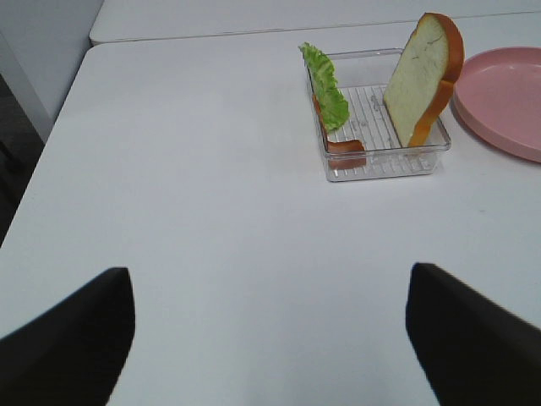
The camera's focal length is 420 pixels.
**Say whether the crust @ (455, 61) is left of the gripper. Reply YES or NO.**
NO.

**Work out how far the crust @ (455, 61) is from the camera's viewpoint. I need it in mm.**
About 411 mm.

